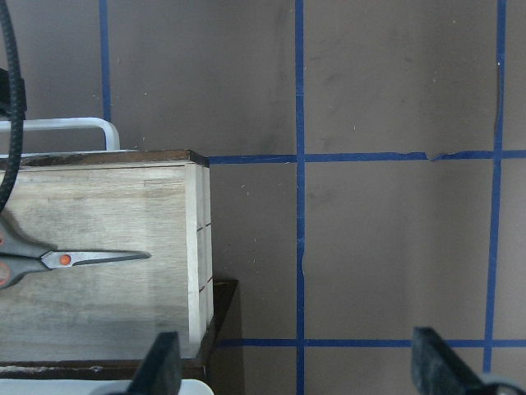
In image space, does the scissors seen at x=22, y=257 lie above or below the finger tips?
above

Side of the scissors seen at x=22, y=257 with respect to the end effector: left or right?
left

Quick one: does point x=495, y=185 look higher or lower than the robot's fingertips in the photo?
higher

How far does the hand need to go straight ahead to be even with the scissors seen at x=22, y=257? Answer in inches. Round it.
8 inches

